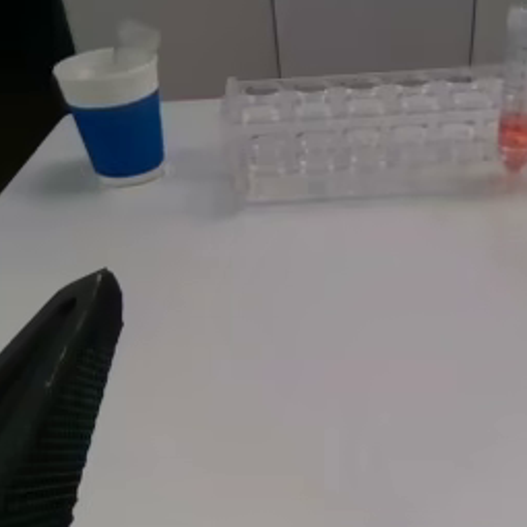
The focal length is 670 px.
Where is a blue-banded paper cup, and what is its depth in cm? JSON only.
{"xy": [106, 77], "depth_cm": 48.2}
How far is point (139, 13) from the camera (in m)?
1.187
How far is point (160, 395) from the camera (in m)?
0.344
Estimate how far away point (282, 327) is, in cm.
38.2
